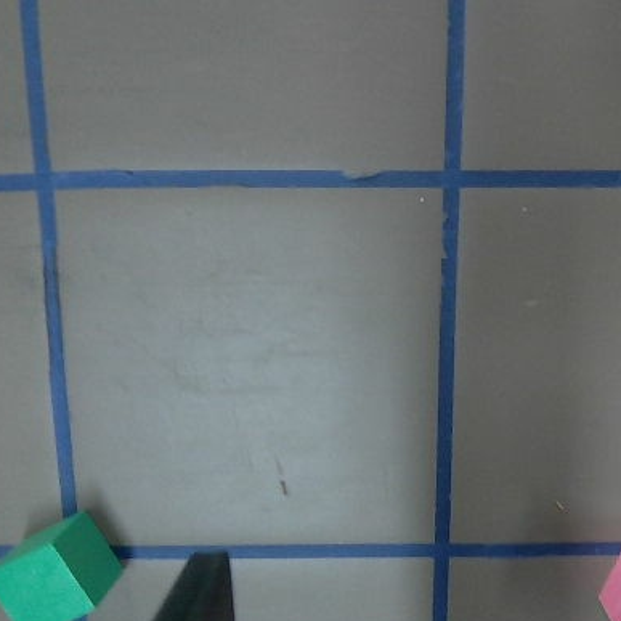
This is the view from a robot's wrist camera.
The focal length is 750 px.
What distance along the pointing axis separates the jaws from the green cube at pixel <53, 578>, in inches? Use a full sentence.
The fingertips would draw level with the green cube at pixel <53, 578> after a forward move of 9.9 inches.
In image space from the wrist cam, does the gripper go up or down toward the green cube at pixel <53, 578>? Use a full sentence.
As shown by the wrist cam, the gripper reaches the green cube at pixel <53, 578> in aim by moving down.
